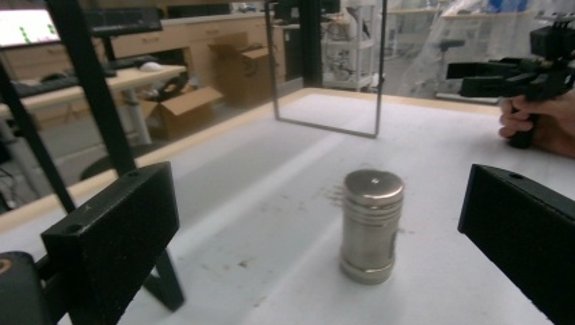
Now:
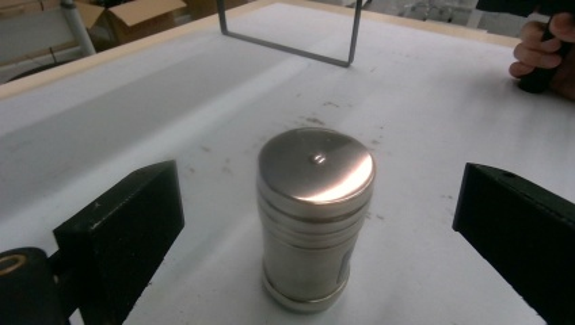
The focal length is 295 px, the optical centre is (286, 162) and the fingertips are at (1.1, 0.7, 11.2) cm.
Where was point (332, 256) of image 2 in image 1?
[385, 233]
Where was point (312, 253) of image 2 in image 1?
[374, 230]
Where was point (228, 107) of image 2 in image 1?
[293, 170]
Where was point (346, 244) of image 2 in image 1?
[392, 226]
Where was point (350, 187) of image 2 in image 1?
[391, 192]
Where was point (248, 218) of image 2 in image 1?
[324, 235]
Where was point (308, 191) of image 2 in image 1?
[371, 194]
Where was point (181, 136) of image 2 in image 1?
[265, 189]
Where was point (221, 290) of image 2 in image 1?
[315, 273]
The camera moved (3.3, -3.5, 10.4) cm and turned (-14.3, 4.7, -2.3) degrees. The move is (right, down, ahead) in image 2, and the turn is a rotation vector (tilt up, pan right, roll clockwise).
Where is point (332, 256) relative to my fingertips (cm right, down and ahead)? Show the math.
In image 1: (385, 233)
Lens distortion: small
With the camera's turn undone = (385, 233) rotated by (14.3, -4.7, 2.3) degrees = (355, 160)
Disparity in y = 160 − 256 = -96 px
Pixels from centre = 160 − 162 = -2 px
Depth = (focal length × move down − pixels from centre × move ahead) ÷ disparity = (295 × (-3.5) − (-2) × 10.4) ÷ (-96) = (-1032.5 − (-20.8)) ÷ (-96) = -1011.7 ÷ (-96) = 10.5 cm
Right of the camera = (x − centre x) × depth ÷ focal length = (332 − 286) × 10.5 ÷ 295 = 1.6 cm
Down from the camera = (y − centre y) × depth ÷ focal length = (256 − 162) × 10.5 ÷ 295 = 3.3 cm
From the fingertips = (right, down, depth) − fingertips = (1.6, 3.3, 10.5) − (1.1, 0.7, 11.2) = (0.5, 2.6, -0.7) cm
Between the fingers? no
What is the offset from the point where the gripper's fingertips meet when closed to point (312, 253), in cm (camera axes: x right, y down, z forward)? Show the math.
In image 1: (374, 230)
Lens distortion: small
With the camera's turn undone = (374, 230) rotated by (14.3, -4.7, 2.3) degrees = (345, 157)
Disparity in y = 157 − 253 = -96 px
Pixels from centre = 157 − 162 = -5 px
Depth = (focal length × move down − pixels from centre × move ahead) ÷ disparity = (295 × (-3.5) − (-5) × 10.4) ÷ (-96) = (-1032.5 − (-52)) ÷ (-96) = -980.5 ÷ (-96) = 10.2 cm
Right of the camera = (x − centre x) × depth ÷ focal length = (312 − 286) × 10.2 ÷ 295 = 0.9 cm
Down from the camera = (y − centre y) × depth ÷ focal length = (253 − 162) × 10.2 ÷ 295 = 3.1 cm
From the fingertips = (right, down, depth) − fingertips = (0.9, 3.1, 10.2) − (1.1, 0.7, 11.2) = (-0.2, 2.4, -1.0) cm
Between the fingers? no
